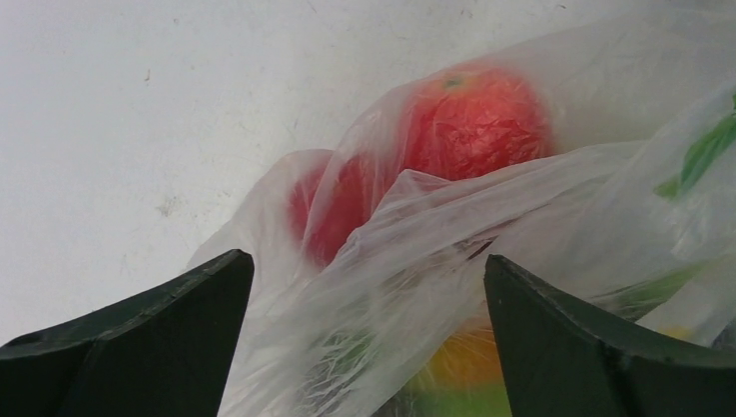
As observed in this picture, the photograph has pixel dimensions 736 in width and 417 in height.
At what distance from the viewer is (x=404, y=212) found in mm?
175

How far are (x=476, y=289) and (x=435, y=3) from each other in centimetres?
18.7

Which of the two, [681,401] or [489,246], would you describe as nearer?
[681,401]

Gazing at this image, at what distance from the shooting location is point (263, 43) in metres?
0.308

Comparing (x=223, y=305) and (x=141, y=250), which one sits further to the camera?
(x=141, y=250)

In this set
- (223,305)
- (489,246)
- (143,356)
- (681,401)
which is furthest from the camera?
(489,246)

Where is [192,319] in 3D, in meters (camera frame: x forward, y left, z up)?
(0.106, 0.043, -0.027)

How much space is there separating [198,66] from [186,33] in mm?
28

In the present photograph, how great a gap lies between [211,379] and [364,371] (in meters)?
0.078

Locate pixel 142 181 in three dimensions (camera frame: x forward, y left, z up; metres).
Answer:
(0.347, 0.179, 0.021)

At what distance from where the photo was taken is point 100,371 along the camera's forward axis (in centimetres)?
7.3

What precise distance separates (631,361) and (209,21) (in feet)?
1.123

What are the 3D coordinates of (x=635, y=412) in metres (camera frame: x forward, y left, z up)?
(0.059, -0.038, -0.029)

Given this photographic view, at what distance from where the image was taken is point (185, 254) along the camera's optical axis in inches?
13.24

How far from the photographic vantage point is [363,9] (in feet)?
0.927

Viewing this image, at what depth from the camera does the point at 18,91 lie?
15.30 inches

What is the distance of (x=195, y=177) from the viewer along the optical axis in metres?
0.331

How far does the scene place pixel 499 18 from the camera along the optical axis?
25.5 centimetres

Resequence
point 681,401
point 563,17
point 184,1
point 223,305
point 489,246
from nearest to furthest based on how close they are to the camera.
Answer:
point 681,401 → point 223,305 → point 489,246 → point 563,17 → point 184,1

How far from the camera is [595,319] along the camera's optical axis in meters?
0.086

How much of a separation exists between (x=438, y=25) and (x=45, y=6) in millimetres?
341

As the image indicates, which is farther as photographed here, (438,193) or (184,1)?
(184,1)
